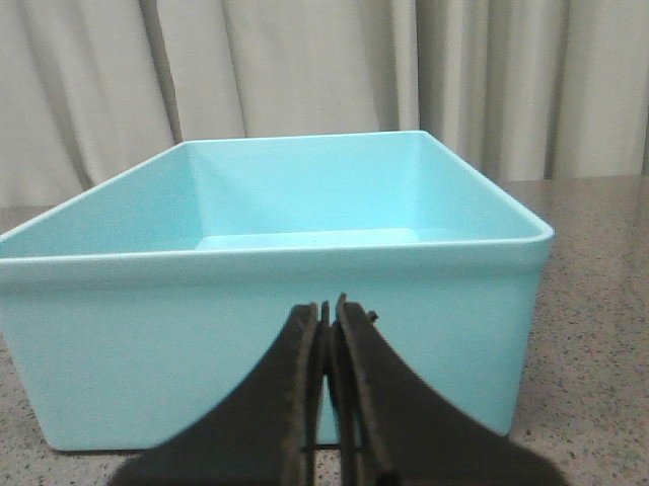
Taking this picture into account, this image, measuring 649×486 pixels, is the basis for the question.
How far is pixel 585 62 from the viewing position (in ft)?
2.171

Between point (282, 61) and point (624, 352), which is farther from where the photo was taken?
point (282, 61)

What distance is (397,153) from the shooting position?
1.597ft

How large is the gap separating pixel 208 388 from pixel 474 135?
586 millimetres

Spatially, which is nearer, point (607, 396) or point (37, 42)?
point (607, 396)

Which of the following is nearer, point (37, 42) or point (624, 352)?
point (624, 352)

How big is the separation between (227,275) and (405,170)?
32.5 centimetres

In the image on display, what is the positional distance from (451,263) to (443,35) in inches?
21.23

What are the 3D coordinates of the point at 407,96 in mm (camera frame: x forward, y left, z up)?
(653, -107, 163)

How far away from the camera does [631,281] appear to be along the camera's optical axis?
0.374m

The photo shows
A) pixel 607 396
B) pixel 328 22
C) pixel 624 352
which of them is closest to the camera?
pixel 607 396

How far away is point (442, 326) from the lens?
0.661ft

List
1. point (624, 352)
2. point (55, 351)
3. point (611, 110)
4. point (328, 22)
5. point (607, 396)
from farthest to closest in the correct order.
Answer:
point (611, 110) → point (328, 22) → point (624, 352) → point (607, 396) → point (55, 351)

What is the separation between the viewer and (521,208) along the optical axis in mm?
223

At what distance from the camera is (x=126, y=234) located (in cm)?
34.5

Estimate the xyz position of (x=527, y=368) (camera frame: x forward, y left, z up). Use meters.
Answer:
(0.281, -0.113, -0.083)

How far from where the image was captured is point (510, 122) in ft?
2.237

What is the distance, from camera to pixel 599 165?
692 mm

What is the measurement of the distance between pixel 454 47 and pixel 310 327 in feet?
2.025

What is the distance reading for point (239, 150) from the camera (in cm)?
48.9

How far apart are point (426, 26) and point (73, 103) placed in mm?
469

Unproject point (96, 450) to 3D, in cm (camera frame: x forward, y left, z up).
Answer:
(23.7, 10.8, -10.9)

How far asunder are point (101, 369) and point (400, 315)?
0.129 m
